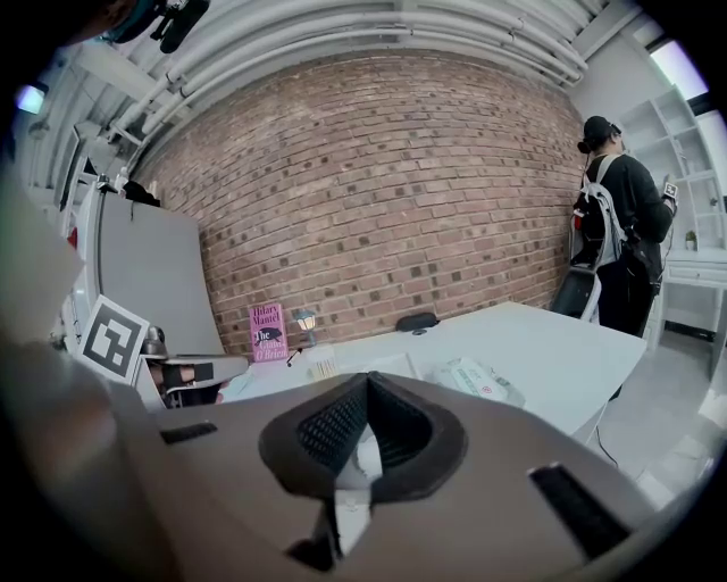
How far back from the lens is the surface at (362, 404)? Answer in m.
Relative to the camera, the surface at (362, 404) sits at a depth of 0.092 m.
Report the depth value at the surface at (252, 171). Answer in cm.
Looking through the camera, the surface at (252, 171) is about 66.4 cm away.
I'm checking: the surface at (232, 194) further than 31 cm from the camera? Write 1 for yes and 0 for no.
1
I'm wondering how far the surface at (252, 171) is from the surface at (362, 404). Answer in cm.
The surface at (362, 404) and the surface at (252, 171) are 104.4 cm apart.
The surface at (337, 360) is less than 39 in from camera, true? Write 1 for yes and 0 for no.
1
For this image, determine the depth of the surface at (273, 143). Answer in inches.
The surface at (273, 143) has a depth from the camera of 25.6 in.
